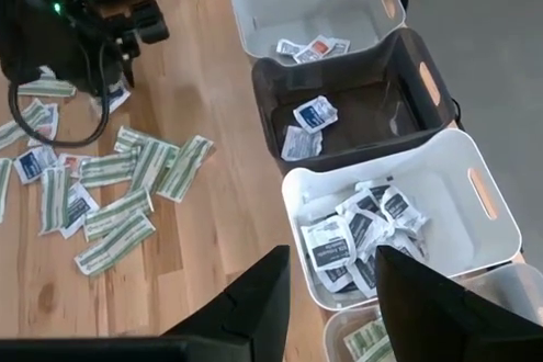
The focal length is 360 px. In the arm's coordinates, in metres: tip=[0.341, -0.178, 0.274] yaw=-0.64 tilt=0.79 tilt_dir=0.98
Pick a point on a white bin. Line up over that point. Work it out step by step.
White bin: at (473, 188)
Spot straight below the gripper: (329, 328)
Offset right in the image: about 0.149 m
Offset up in the image: about 0.130 m
Image right, in the arm's axes = (cos(yaw), sin(yaw)) = (cos(-0.64), sin(-0.64)) = (0.802, -0.597)
Image up, in the arm's axes = (-sin(yaw), cos(yaw)) = (0.597, 0.802)
Move = offset right * image right + offset up * image up = 0.149 * (0.802, -0.597) + 0.130 * (0.597, 0.802) = (0.197, 0.015) m
Goal = tip + move = (0.341, -0.178) + (0.197, 0.015) = (0.538, -0.163) m
Length of the move = sqrt(0.197^2 + 0.015^2) = 0.198 m
Lined up already (within 0.02 m)? 0.198 >= 0.02, so no
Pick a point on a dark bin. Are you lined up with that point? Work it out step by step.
Dark bin: at (386, 99)
Spot straight below the gripper: (329, 328)
Offset right in the image: about 0.083 m
Offset up in the image: about 0.279 m
Image right, in the arm's axes = (cos(yaw), sin(yaw)) = (cos(-0.64), sin(-0.64)) = (0.802, -0.597)
Image up, in the arm's axes = (-sin(yaw), cos(yaw)) = (0.597, 0.802)
Move = offset right * image right + offset up * image up = 0.083 * (0.802, -0.597) + 0.279 * (0.597, 0.802) = (0.233, 0.174) m
Goal = tip + move = (0.341, -0.178) + (0.233, 0.174) = (0.574, -0.004) m
Length of the move = sqrt(0.233^2 + 0.174^2) = 0.291 m
Lined up (within 0.02 m)? 0.291 >= 0.02, so no
